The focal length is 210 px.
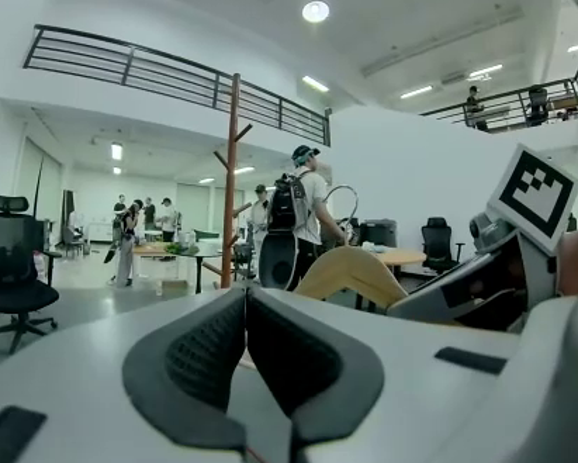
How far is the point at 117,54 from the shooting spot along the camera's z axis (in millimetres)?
1897

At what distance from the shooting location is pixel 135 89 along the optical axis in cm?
224.1

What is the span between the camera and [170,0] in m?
2.074

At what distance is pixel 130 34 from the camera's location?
1988 mm

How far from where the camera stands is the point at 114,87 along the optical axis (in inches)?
79.36

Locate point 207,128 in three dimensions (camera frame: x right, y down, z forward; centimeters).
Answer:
(-135.9, -173.3, 312.3)

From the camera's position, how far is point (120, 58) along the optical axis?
1996mm

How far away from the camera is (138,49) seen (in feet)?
6.990

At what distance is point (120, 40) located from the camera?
1877 millimetres

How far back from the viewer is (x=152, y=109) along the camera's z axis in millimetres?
2472

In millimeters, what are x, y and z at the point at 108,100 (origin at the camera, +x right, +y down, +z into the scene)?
(-2596, -1841, 1999)

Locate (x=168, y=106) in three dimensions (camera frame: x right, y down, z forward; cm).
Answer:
(-190.6, -198.0, 263.5)
